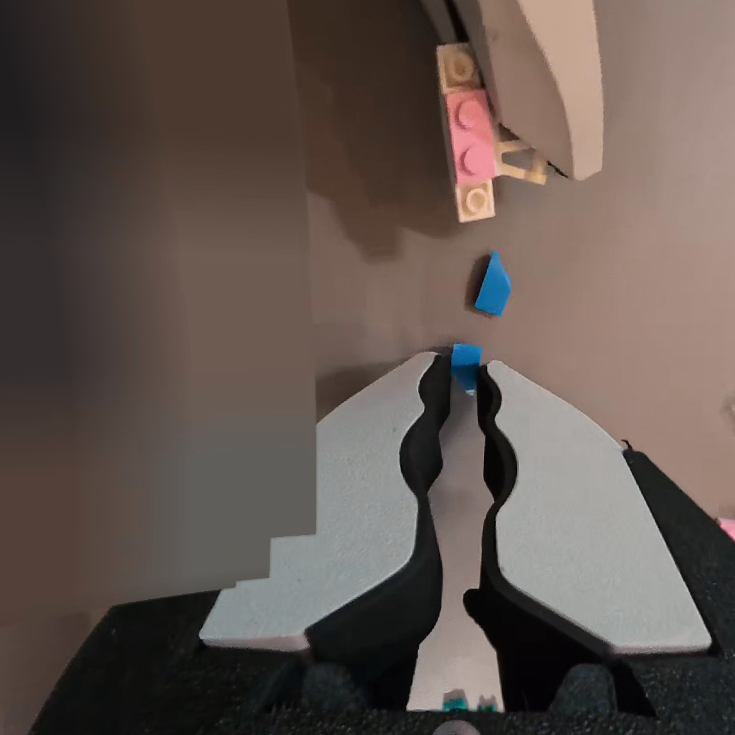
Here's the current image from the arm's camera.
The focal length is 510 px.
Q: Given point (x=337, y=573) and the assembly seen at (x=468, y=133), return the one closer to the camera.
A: point (x=337, y=573)
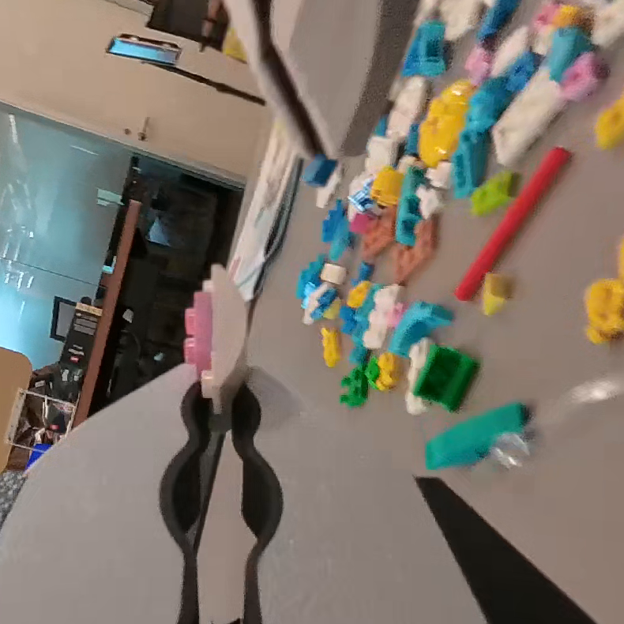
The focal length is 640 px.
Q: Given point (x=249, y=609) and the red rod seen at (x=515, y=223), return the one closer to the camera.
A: point (x=249, y=609)
